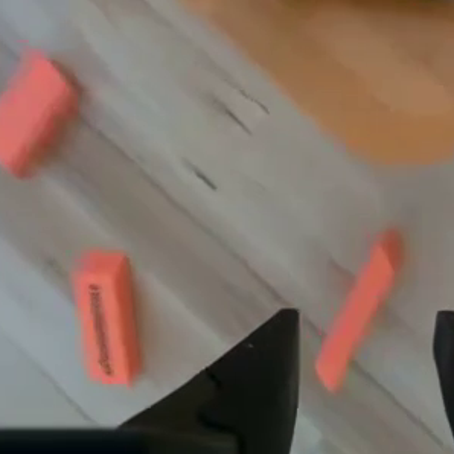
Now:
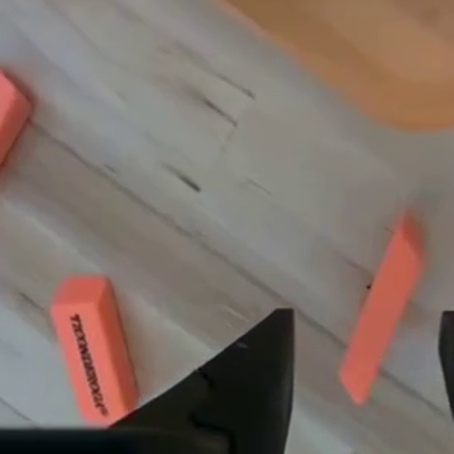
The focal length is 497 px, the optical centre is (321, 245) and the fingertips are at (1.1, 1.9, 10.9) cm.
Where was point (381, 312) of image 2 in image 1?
[357, 313]
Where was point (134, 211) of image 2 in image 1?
[156, 199]
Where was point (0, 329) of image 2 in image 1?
[27, 289]
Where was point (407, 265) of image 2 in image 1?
[384, 274]
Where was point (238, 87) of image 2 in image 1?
[256, 103]
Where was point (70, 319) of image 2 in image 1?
[89, 287]
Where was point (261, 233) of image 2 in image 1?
[263, 232]
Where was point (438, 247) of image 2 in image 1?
[413, 261]
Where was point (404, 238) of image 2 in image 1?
[383, 250]
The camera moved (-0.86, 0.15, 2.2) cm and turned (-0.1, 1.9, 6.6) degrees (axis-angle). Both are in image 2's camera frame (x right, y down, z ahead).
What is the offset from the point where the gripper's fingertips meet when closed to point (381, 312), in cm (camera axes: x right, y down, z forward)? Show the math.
In image 1: (357, 313)
Lens distortion: small
Corrected for the turn = (357, 313) rotated by (0.1, -1.9, -6.6) degrees = (348, 308)
Disparity in x = 348 - 381 = -33 px
Pixels from centre = 348 - 321 = 27 px
Depth = (focal length * move right - pixels from centre * move ahead) / disparity = (497 * (-0.86) - 27 * 2.2) / (-33) = (-427.42 - 59.4) / (-33) = -486.82 / (-33) = 14.8 cm
Right of the camera = (x - centre x) * depth / focal length = (381 - 321) * 14.8 / 497 = 1.8 cm
Down from the camera = (y - centre y) * depth / focal length = (312 - 245) * 14.8 / 497 = 2.0 cm
Offset = (right, down, depth) - fingertips = (1.8, 2.0, 14.8) - (1.1, 1.9, 10.9) = (0.7, 0.1, 3.9) cm
Between the fingers? no
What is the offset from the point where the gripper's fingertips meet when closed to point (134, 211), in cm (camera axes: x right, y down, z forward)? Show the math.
In image 1: (156, 199)
Lens distortion: small
Corrected for the turn = (156, 199) rotated by (0.1, -1.9, -6.6) degrees = (133, 218)
Disparity in y = 218 - 211 = 7 px, too small to triangulate
Estimated depth: about 17.5 cm
Right of the camera = (x - centre x) * depth / focal length = (134 - 321) * 17.5 / 497 = -6.6 cm
Down from the camera = (y - centre y) * depth / focal length = (211 - 245) * 17.5 / 497 = -1.2 cm
Offset = (right, down, depth) - fingertips = (-6.6, -1.2, 17.5) - (1.1, 1.9, 10.9) = (-7.7, -3.1, 6.6) cm
Between the fingers? no
